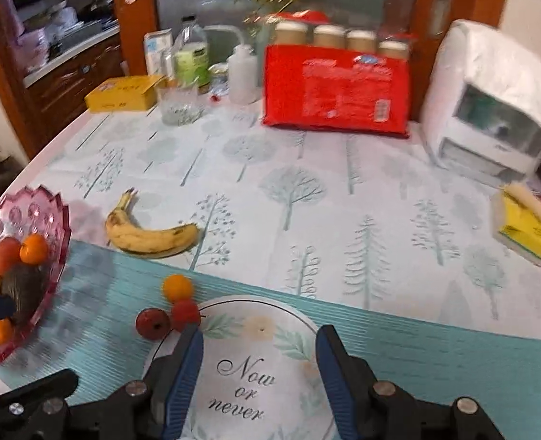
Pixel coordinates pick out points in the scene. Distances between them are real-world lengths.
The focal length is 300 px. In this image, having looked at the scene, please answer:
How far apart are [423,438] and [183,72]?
695 millimetres

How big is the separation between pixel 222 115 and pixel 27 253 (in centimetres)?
43.8

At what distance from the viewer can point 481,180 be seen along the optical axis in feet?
1.62

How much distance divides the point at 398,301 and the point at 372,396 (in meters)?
0.28

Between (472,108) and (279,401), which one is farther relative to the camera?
(472,108)

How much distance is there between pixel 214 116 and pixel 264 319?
43.1cm

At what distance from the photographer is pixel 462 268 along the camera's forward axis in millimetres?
356

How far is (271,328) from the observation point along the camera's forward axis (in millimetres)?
294

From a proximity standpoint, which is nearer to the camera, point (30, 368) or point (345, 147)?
point (30, 368)

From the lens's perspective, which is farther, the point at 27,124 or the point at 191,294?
the point at 27,124

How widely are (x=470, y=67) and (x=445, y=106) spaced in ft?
0.36

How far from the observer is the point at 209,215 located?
39.1 cm

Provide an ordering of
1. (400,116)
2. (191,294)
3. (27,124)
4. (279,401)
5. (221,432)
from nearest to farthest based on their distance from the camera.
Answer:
(221,432), (279,401), (191,294), (400,116), (27,124)

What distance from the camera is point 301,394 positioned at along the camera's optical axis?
0.25 metres

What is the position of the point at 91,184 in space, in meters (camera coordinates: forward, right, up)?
(0.427, -0.299, 0.068)

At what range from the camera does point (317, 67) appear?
46.1 centimetres

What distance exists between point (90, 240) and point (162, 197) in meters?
0.12

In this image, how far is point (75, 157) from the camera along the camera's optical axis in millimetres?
479

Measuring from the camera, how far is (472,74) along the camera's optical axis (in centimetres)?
33.1

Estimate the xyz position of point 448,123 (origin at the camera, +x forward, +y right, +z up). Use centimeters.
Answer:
(43.0, 31.3, 17.9)

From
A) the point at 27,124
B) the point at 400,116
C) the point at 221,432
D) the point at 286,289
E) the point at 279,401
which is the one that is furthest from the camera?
the point at 27,124

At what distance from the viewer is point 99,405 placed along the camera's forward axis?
2.42 inches

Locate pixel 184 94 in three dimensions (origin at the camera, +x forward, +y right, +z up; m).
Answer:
(0.501, -0.158, 0.242)
